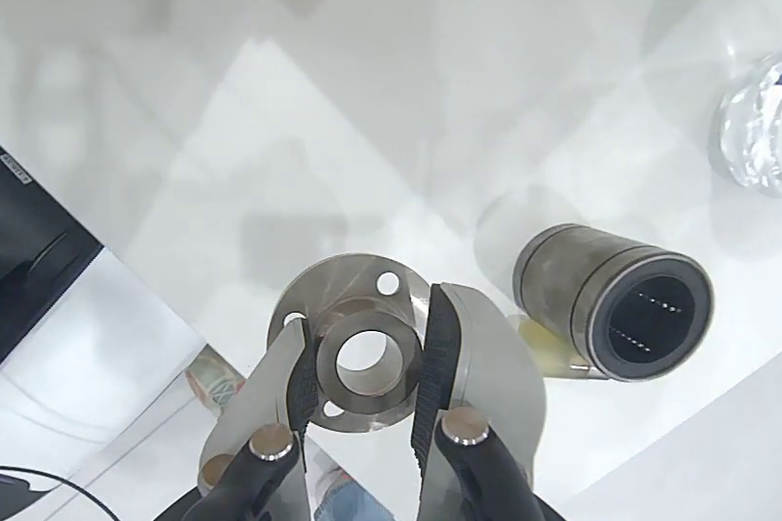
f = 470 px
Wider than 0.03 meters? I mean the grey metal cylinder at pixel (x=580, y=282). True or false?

True.

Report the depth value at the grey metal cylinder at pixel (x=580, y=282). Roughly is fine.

About 18 centimeters from the camera.

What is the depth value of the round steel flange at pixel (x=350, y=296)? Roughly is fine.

Estimated at 12 centimeters.

